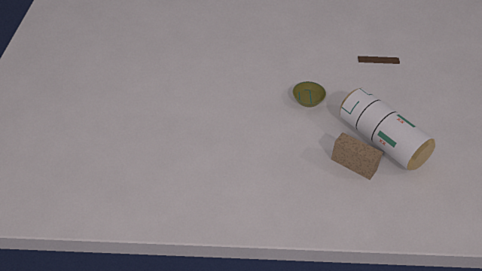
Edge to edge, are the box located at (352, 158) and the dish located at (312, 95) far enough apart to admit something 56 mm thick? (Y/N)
Y

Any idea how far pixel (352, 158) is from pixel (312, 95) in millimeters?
151 mm

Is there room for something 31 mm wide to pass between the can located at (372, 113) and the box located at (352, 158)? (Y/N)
N

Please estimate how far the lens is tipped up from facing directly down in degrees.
43°

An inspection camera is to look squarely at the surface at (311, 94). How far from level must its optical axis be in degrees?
89°

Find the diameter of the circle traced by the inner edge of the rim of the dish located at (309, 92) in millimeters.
49 mm

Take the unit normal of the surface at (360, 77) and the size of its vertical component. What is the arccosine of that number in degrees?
0°

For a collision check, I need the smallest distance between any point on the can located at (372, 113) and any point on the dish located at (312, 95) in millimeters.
36 mm

